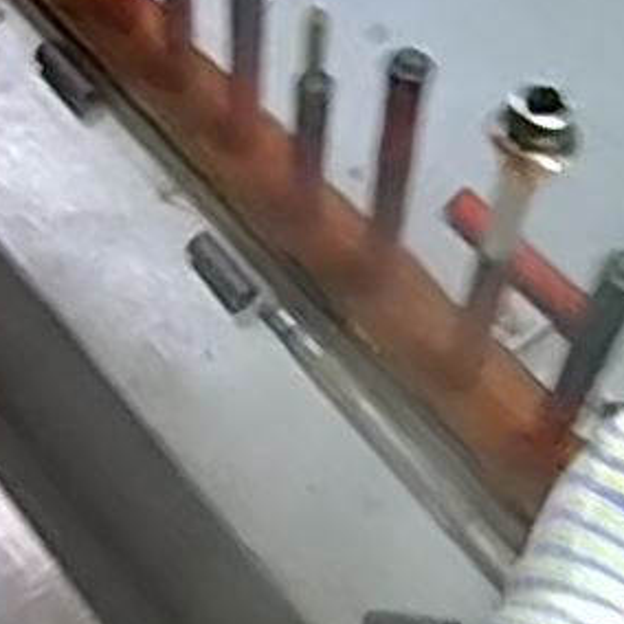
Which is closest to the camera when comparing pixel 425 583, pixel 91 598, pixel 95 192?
pixel 425 583

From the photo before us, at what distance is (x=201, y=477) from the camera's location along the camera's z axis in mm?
640

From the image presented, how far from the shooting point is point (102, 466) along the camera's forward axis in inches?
31.58

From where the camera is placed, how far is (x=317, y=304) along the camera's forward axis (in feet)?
2.198

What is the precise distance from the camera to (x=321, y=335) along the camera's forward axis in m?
0.660

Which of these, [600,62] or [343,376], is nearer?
[343,376]

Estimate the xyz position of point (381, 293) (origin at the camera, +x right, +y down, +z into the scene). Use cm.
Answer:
(3.1, -0.8, 64.3)

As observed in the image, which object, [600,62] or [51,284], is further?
[600,62]

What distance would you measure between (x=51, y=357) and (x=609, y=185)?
0.338m

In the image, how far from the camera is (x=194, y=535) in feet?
2.530

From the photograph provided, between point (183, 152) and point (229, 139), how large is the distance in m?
0.030

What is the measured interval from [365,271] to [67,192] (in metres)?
0.167

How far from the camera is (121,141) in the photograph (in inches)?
29.00

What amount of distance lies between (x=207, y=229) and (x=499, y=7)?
27.5 cm

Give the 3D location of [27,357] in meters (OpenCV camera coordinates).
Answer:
(-0.169, 0.027, 0.847)

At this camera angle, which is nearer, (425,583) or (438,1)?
(425,583)

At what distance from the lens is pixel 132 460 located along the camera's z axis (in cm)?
79.6

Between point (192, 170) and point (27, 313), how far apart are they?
0.186m

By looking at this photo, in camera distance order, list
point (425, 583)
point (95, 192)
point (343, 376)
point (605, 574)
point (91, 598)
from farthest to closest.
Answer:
1. point (91, 598)
2. point (95, 192)
3. point (343, 376)
4. point (425, 583)
5. point (605, 574)

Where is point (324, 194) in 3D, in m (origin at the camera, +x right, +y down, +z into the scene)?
(0.005, -0.054, 0.663)

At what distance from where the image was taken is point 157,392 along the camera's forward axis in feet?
2.159

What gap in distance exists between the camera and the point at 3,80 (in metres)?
0.752
